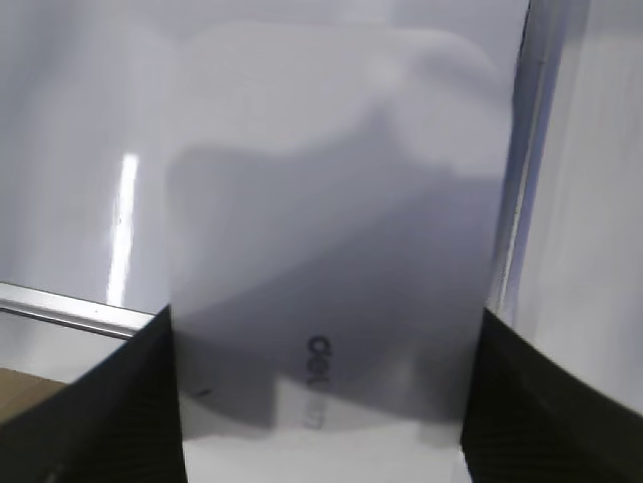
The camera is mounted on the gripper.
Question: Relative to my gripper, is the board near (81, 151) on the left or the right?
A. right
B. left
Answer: B.

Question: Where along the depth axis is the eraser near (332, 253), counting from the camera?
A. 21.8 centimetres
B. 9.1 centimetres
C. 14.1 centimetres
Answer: B.

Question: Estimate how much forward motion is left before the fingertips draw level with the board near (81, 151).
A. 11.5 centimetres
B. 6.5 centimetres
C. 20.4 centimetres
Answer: C.

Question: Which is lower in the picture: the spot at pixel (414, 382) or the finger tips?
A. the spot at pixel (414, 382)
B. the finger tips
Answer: A.

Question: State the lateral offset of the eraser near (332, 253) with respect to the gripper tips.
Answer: right: 0.2 centimetres

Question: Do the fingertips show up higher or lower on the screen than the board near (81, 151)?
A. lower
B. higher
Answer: A.

